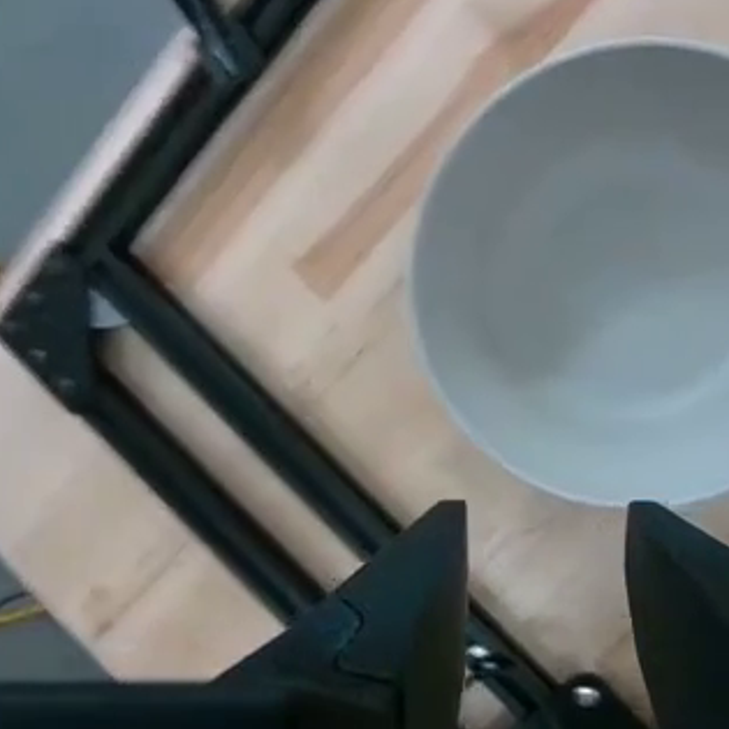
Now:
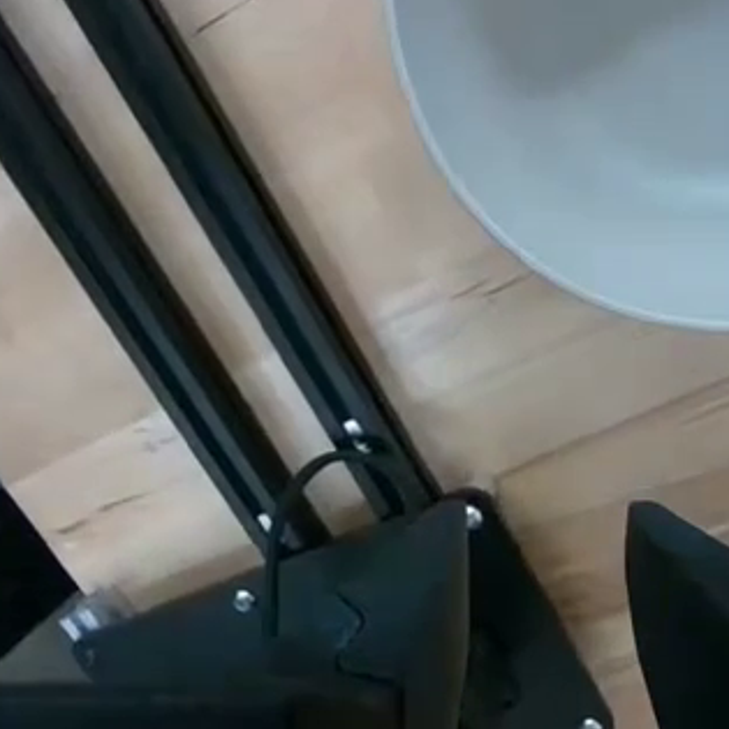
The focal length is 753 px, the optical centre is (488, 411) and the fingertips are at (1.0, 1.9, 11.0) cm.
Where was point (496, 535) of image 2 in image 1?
[613, 707]
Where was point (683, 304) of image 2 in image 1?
[672, 491]
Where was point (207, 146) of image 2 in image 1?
[329, 484]
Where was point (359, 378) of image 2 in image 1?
[473, 613]
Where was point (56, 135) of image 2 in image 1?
[227, 505]
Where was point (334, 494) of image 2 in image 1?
[480, 713]
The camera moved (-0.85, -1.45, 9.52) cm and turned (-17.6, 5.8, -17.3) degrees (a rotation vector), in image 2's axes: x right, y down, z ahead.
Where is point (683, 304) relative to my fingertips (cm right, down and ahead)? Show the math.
Match in image 1: (672, 491)
Lens distortion: small
Without the rotation = (672, 491) rotated by (17.6, -5.8, 17.3) degrees = (597, 301)
Parallax in x = 597 - 683 = -86 px
Pixels from centre = 597 - 488 = 109 px
Depth = (focal length * move right - pixels from centre * move ahead) / parallax = (753 * (-0.85) - 109 * 9.52) / (-86) = (-640.05 - 1037.68) / (-86) = -1677.73 / (-86) = 19.5 cm
Right of the camera = (x - centre x) * depth / focal length = (683 - 488) * 19.5 / 753 = 5.0 cm
Down from the camera = (y - centre y) * depth / focal length = (304 - 411) * 19.5 / 753 = -2.8 cm
Offset = (right, down, depth) - fingertips = (5.0, -2.8, 19.5) - (1.0, 1.9, 11.0) = (4.0, -4.7, 8.5) cm
Between the fingers? no
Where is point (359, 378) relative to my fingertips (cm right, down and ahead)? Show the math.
Match in image 1: (473, 613)
Lens distortion: small, but there's too little parallax to triangulate reliably
Depth by eye: about 28.0 cm
Right of the camera = (x - centre x) * depth / focal length = (359 - 488) * 28.0 / 753 = -4.8 cm
Down from the camera = (y - centre y) * depth / focal length = (378 - 411) * 28.0 / 753 = -1.2 cm
Offset = (right, down, depth) - fingertips = (-4.8, -1.2, 28.0) - (1.0, 1.9, 11.0) = (-5.8, -3.1, 17.0) cm
Between the fingers? no
